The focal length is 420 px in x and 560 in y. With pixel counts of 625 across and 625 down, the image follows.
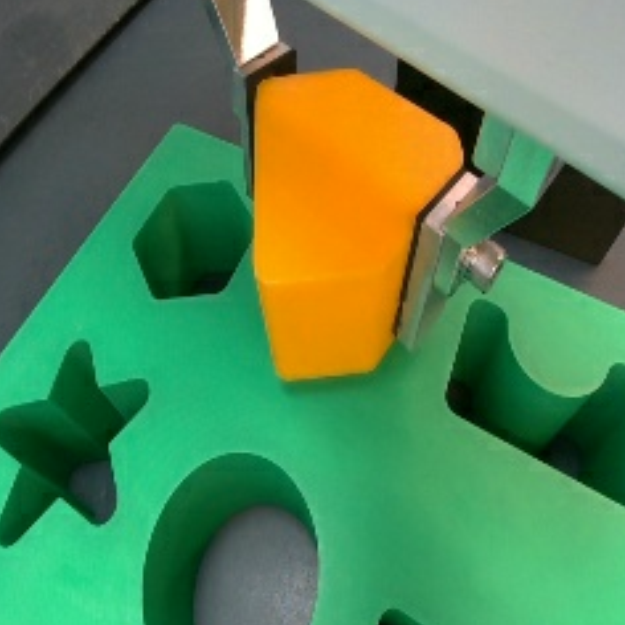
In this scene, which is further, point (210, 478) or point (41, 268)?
point (41, 268)

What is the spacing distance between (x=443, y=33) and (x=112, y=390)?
139 mm

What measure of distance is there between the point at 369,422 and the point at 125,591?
8.4 centimetres

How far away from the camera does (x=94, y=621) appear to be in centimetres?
11.7

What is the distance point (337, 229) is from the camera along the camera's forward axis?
0.111 meters

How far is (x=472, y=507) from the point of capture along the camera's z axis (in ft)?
0.413

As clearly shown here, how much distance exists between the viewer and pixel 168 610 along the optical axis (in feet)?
0.449

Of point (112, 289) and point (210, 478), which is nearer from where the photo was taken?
point (210, 478)

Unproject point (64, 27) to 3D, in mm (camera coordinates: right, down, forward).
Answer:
(-185, -159, 309)

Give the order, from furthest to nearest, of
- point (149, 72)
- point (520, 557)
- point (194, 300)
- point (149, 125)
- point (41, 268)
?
point (149, 72) → point (149, 125) → point (41, 268) → point (194, 300) → point (520, 557)

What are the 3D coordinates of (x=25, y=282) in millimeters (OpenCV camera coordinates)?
(-166, -13, 237)

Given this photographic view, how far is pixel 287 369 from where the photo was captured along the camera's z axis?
0.438ft

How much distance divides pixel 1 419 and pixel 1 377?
1.3 cm

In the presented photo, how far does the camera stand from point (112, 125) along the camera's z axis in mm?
292

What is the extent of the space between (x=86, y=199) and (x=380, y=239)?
0.745 ft

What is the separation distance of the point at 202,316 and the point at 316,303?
6.6 cm

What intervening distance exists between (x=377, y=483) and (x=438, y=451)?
0.85 inches

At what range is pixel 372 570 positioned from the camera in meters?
0.120

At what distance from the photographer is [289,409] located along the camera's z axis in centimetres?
14.2

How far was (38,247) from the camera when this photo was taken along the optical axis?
0.813 ft

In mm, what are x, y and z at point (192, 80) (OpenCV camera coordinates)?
(-89, -129, 309)

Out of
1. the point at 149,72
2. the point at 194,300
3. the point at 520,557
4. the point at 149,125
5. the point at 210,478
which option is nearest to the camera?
the point at 520,557

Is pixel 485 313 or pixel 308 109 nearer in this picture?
pixel 308 109
